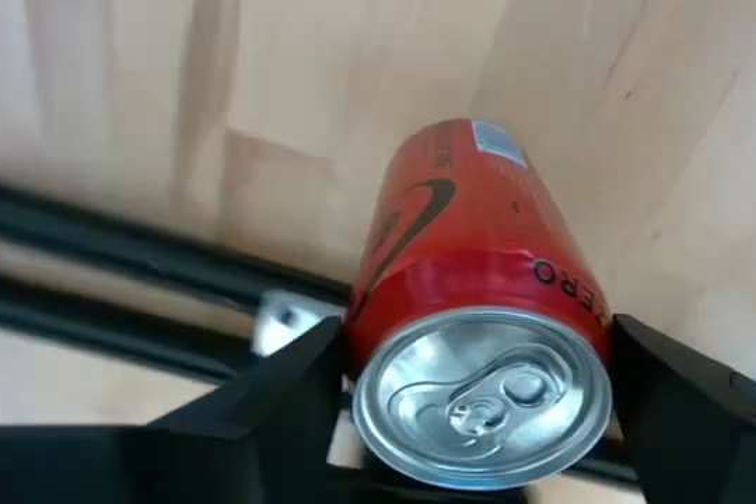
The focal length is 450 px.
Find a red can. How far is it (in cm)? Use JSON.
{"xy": [459, 280], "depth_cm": 8.3}
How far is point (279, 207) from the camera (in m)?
0.20
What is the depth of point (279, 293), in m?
0.20
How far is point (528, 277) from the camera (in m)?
0.08
